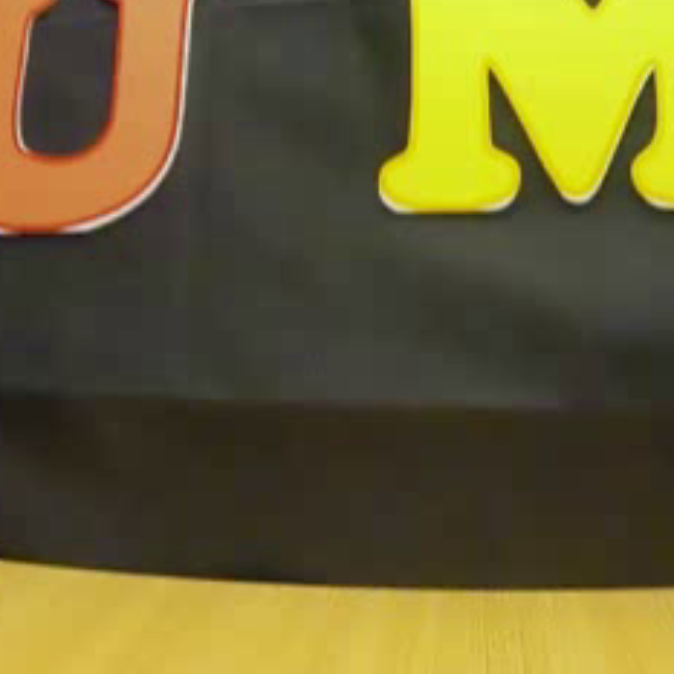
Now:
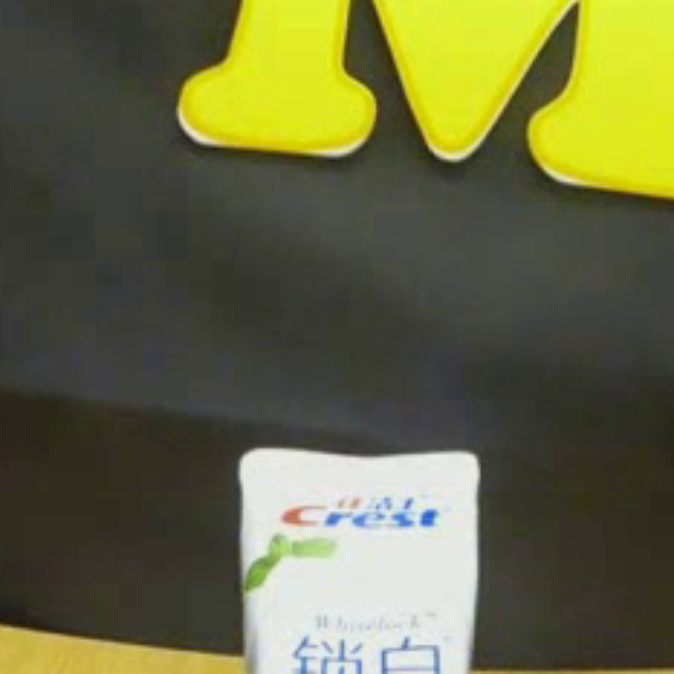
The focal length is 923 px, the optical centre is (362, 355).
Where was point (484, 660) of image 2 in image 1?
[651, 581]
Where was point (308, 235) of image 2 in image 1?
[483, 269]
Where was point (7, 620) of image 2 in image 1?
[291, 576]
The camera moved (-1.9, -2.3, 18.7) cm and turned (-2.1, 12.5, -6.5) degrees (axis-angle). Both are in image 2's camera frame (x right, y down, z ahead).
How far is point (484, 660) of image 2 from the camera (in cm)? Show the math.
Match in image 1: (651, 581)
Lens distortion: too large to triangulate
Estimated depth: about 52.4 cm
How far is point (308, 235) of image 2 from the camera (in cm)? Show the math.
Match in image 1: (483, 269)
Lens distortion: too large to triangulate
Estimated depth: about 48.2 cm
